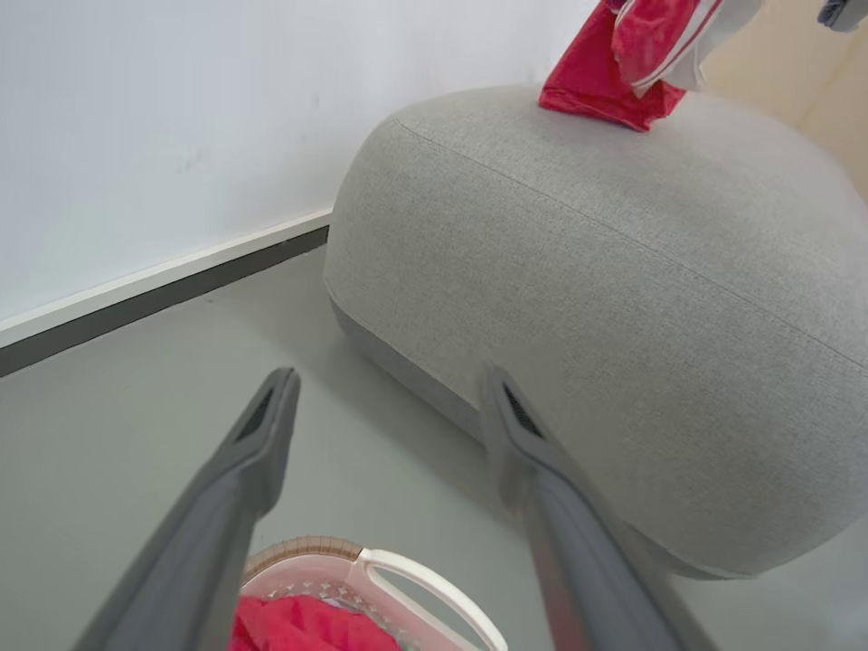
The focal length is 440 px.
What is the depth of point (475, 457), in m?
0.558
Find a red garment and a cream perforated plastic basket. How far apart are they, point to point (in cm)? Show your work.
Red garment: at (588, 91), depth ≈ 42.7 cm
Cream perforated plastic basket: at (318, 566), depth ≈ 30.2 cm
Offset across the image ≈ 47.3 cm
Depth offset = 42.7 - 30.2 = 12.5 cm
Straight-line distance = √(offset across the image² + depth offset²) = √(47.3² + 12.5²) = 48.9 cm
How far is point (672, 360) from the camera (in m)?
0.334
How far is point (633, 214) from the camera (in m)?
0.352
